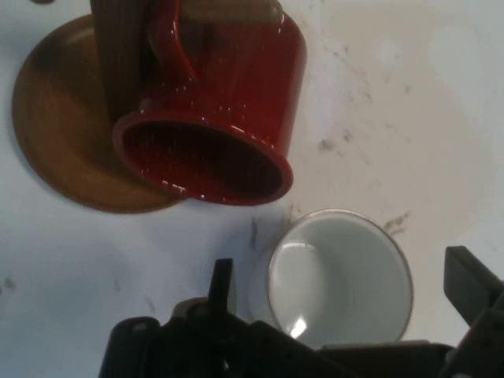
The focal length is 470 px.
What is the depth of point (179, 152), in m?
0.298
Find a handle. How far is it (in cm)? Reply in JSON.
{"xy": [174, 61], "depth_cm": 21.3}
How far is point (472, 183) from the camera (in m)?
0.387
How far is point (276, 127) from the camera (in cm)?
24.1
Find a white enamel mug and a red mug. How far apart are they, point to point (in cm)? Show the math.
White enamel mug: at (335, 277), depth ~ 33.5 cm
Red mug: at (207, 135), depth ~ 30.6 cm
Difference across the image ~ 13.0 cm
Depth difference = 33.5 - 30.6 = 2.9 cm
Straight-line distance = sqrt(difference across the image**2 + depth difference**2) = sqrt(13.0**2 + 2.9**2) = 13.3 cm
